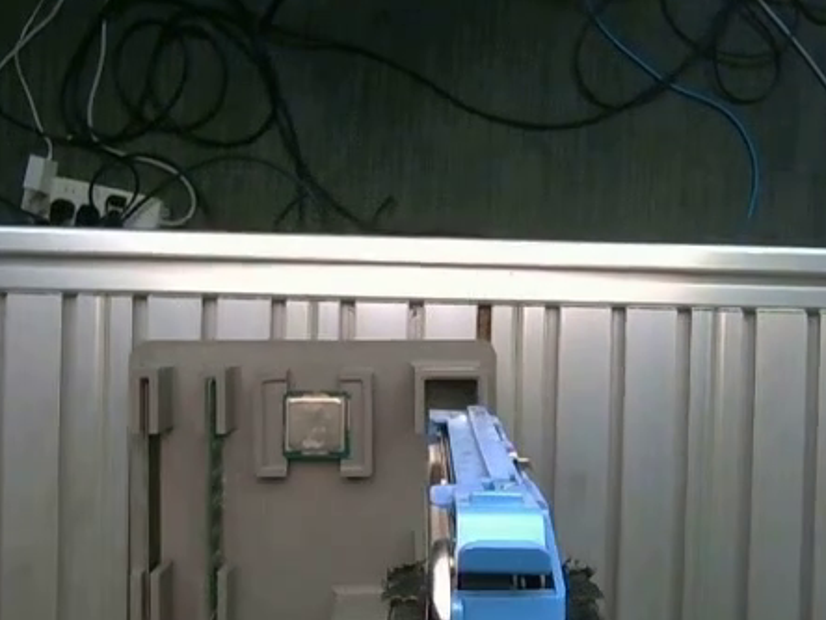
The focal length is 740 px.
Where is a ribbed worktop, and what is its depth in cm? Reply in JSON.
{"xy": [787, 475], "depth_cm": 44.0}
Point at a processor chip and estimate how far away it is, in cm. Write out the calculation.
Position in the image: (317, 425)
Edges: (316, 393), (316, 457)
Size in pixels = 457 - 393 = 64 px
True size: about 3.5 cm
Distance = focal length * true size / size in pixels = 740 * 3.5 / 64 = 40.5 cm
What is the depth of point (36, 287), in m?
0.42
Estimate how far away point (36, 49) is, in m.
1.23
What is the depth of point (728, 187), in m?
1.29
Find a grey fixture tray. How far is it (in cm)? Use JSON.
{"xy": [246, 606], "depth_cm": 41.8}
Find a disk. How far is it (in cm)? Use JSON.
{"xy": [441, 593], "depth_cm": 13.6}
